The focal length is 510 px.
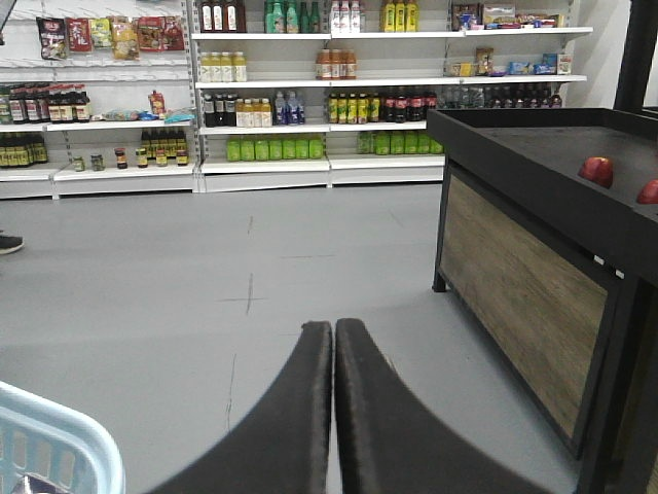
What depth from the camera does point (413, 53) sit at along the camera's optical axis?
3800 millimetres

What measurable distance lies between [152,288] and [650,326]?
1894mm

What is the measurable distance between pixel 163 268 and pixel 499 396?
5.306ft

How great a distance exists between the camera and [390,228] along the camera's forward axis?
2.926 m

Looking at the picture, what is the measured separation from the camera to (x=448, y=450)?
6.8cm

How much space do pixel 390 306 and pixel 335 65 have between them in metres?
2.116

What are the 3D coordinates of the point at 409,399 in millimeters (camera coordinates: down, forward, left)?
(27, 82, -13)

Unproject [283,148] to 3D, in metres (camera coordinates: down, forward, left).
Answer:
(-0.605, 3.755, 0.320)

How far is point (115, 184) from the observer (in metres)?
3.523

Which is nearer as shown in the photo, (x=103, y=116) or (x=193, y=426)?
(x=193, y=426)

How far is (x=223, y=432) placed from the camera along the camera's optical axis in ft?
4.723

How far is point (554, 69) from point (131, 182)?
3.186m

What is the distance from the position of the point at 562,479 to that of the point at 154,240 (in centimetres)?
222.8

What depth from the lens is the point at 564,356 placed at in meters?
1.247

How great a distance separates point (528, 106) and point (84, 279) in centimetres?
316.1

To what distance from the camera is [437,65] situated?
3.854m

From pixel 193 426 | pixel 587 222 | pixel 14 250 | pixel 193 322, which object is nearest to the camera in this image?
pixel 587 222

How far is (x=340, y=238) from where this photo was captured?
9.182 ft

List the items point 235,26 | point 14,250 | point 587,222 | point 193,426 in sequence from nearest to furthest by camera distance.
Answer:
1. point 587,222
2. point 193,426
3. point 14,250
4. point 235,26

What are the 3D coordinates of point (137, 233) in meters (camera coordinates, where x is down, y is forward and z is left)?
(0.014, 2.896, 1.072)

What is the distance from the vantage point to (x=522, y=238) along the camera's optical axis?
1.411 metres

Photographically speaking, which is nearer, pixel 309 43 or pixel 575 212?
pixel 575 212

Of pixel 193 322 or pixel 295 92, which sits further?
pixel 295 92
